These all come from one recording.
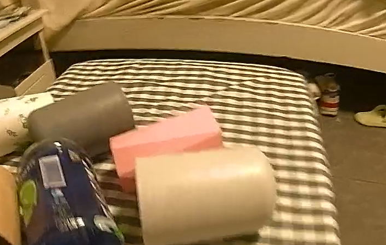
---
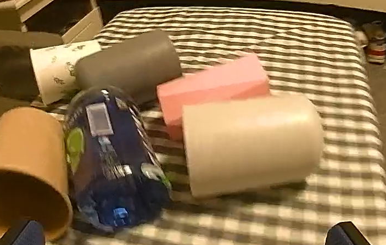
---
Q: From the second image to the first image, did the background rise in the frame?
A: no
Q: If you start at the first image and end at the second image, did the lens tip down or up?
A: down
